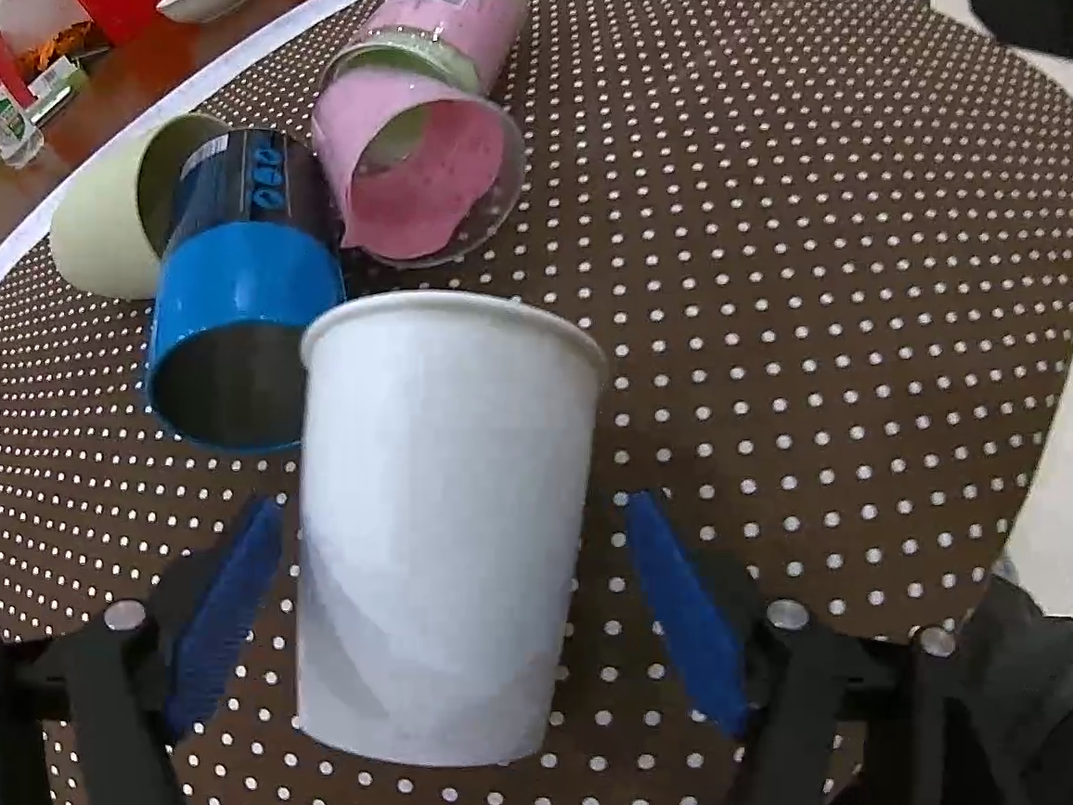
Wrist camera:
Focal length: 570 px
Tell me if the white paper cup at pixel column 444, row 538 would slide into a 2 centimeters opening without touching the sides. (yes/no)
No.
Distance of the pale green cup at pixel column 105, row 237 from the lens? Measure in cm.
About 20.7 centimeters.
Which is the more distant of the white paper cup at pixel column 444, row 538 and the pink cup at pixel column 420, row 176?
The pink cup.
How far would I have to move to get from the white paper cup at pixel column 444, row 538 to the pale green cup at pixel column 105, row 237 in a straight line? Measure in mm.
About 202 millimeters.
